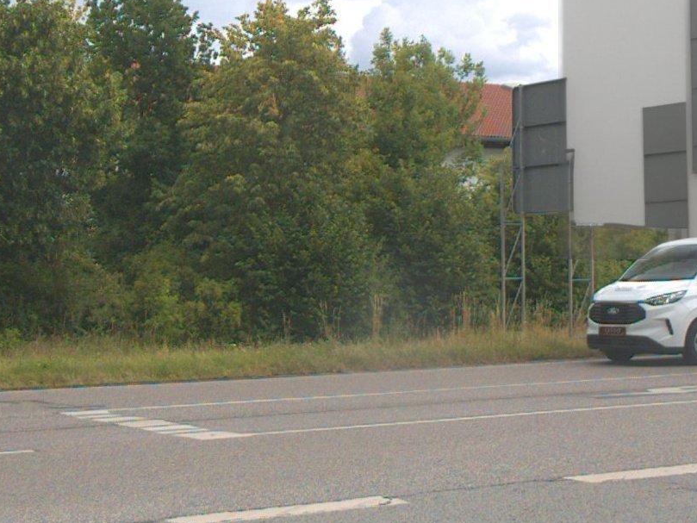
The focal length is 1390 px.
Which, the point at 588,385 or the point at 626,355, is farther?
the point at 626,355

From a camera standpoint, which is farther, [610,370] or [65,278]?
[65,278]

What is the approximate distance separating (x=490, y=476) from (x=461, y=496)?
0.67 m

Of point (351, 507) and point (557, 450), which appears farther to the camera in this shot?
point (557, 450)

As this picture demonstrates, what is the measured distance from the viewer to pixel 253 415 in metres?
14.1

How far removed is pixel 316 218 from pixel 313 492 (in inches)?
840

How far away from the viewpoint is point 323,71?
3146 cm

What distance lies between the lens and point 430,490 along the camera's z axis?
8.85 m

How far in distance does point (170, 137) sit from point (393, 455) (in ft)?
83.3

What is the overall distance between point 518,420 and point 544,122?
14.4m

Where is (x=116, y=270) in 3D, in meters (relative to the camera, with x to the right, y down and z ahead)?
(-5.93, 0.23, 35.30)

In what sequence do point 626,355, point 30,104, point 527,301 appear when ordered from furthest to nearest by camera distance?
point 527,301 → point 30,104 → point 626,355

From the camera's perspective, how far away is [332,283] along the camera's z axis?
29810mm

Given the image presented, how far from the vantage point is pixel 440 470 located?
9.79 m

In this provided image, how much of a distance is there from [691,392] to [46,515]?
33.1 feet

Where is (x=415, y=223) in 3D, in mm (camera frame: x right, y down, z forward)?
(1507, -807, 31538)

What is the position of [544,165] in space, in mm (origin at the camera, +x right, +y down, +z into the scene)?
(3737, -1746, 27016)

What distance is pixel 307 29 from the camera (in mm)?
31089

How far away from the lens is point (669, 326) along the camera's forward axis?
73.3 ft

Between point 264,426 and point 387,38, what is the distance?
29.3 m

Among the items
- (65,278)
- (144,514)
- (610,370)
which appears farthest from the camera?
(65,278)

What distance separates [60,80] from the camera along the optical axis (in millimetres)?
26489

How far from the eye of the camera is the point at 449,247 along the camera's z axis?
1233 inches
